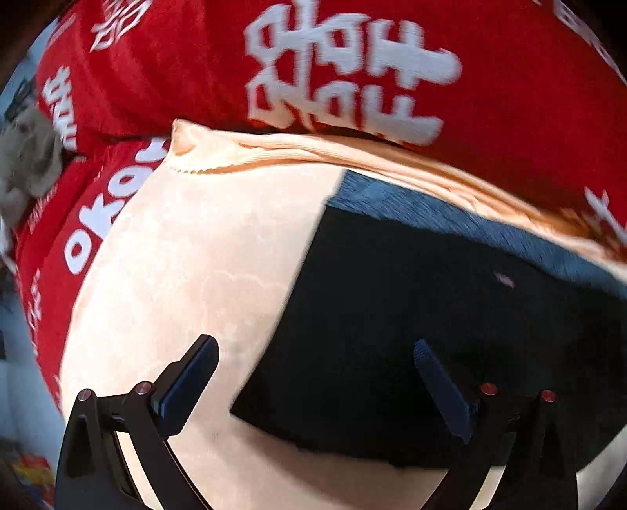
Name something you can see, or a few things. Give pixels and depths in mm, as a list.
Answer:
- pale peach embossed blanket [188,267]: 196 mm

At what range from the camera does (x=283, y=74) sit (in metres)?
0.173

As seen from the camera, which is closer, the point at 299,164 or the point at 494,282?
the point at 494,282

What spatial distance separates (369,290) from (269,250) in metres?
0.088

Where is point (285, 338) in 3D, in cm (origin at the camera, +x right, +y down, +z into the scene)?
(-1.9, 4.7, 15.2)

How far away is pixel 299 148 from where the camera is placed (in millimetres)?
239

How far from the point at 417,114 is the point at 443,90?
3.5cm

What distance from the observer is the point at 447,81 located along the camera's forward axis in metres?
0.133

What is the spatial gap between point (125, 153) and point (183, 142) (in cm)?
21.3

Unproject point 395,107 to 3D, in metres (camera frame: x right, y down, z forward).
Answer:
(0.070, -0.139, 0.168)

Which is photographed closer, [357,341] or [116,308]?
[357,341]

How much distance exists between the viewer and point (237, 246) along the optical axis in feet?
0.661

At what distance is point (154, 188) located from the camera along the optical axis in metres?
0.256

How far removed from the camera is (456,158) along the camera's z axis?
0.607 feet

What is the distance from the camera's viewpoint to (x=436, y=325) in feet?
0.480

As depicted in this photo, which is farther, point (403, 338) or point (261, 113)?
point (261, 113)

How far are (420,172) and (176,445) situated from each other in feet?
1.096

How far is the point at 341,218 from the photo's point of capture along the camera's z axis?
0.610 feet
